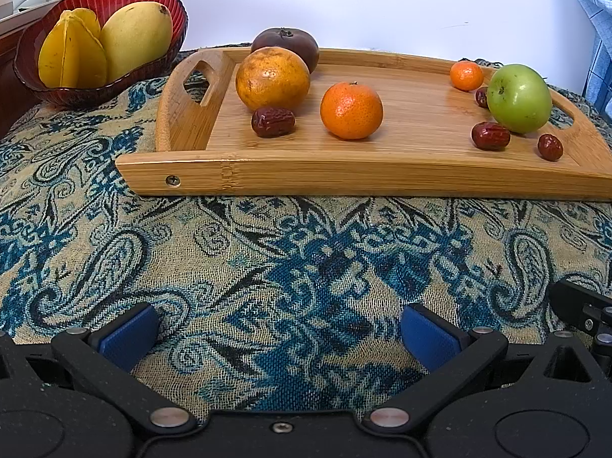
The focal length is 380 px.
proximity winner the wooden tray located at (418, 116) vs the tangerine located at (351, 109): the tangerine
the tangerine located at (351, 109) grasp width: 4 centimetres
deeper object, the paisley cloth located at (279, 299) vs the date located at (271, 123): the date
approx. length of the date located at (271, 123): 3 centimetres
